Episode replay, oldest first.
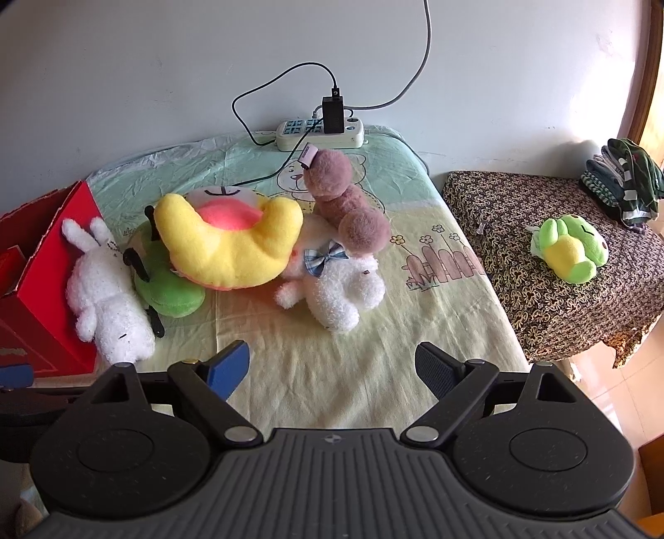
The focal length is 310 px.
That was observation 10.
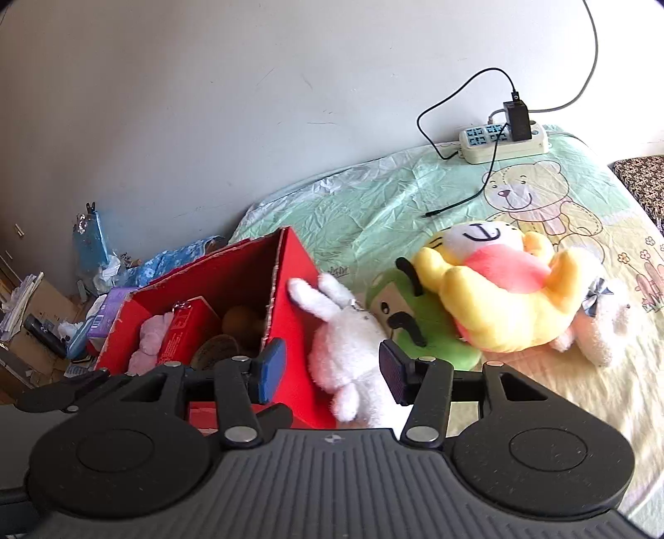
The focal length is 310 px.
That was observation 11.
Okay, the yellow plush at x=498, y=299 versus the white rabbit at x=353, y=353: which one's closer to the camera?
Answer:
The yellow plush
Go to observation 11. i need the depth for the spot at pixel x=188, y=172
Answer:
Roughly 70.5 cm
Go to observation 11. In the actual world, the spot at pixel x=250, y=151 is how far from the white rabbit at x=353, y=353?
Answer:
Roughly 56.9 cm
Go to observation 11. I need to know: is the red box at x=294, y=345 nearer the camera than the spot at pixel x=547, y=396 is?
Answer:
No
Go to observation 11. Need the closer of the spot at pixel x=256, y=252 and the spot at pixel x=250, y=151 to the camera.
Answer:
The spot at pixel x=256, y=252
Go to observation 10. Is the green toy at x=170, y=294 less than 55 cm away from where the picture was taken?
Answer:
Yes
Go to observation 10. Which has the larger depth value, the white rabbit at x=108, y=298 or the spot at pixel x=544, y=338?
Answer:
The spot at pixel x=544, y=338
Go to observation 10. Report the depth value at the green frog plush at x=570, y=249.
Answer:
Roughly 44.8 cm
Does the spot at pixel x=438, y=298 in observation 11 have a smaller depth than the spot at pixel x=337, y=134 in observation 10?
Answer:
Yes
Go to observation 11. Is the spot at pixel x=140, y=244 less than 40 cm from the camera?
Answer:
No
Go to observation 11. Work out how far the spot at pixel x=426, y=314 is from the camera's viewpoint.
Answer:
Roughly 24.4 cm
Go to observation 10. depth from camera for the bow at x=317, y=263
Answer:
Roughly 27.5 cm
